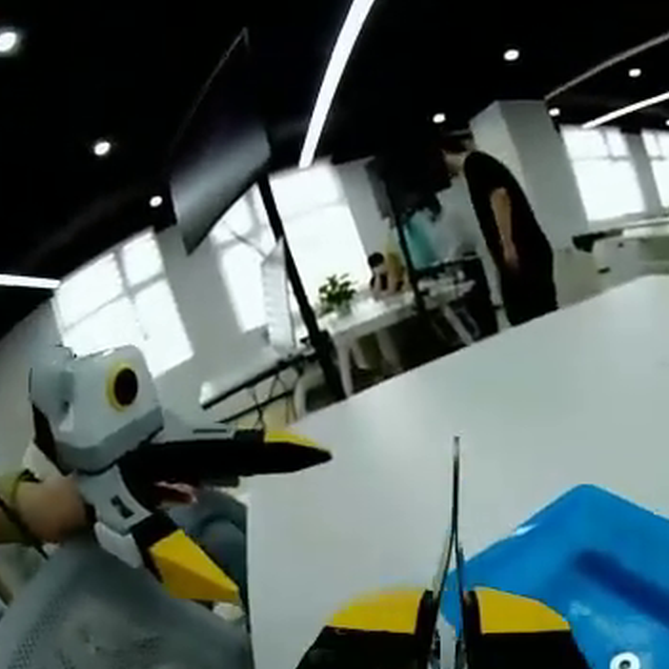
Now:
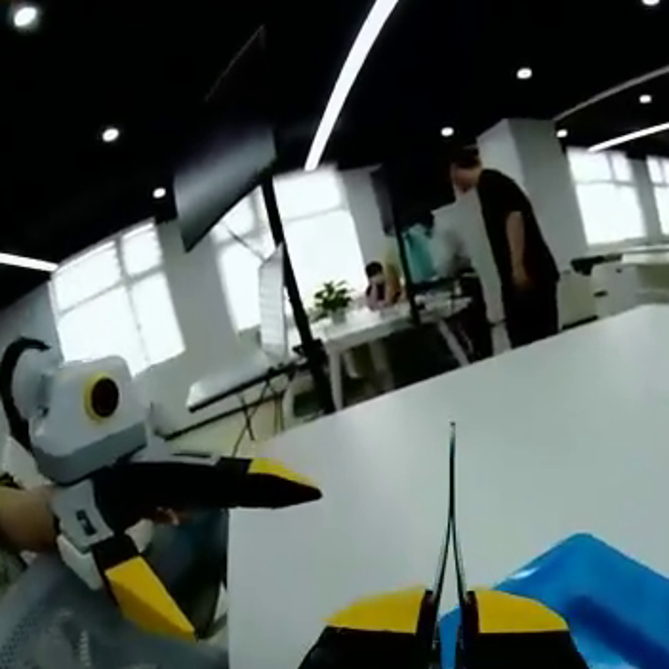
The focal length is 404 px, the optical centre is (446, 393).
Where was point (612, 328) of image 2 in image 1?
[613, 299]
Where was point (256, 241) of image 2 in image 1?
[257, 239]
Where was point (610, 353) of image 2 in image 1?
[612, 323]
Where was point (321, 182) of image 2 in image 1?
[316, 177]
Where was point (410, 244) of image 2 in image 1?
[410, 233]
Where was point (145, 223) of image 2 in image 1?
[144, 233]
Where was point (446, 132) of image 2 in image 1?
[438, 119]
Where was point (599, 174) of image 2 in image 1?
[595, 150]
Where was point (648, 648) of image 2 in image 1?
[656, 596]
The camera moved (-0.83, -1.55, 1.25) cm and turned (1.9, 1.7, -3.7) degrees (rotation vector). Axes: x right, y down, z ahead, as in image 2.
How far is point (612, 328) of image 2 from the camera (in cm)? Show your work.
Same point in image 1: (613, 299)
Lens distortion: too large to triangulate
Estimated depth ≈ 90.1 cm
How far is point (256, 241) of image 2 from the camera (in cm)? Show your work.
Same point in image 1: (257, 239)
Lens distortion: too large to triangulate
Estimated depth ≈ 353.6 cm
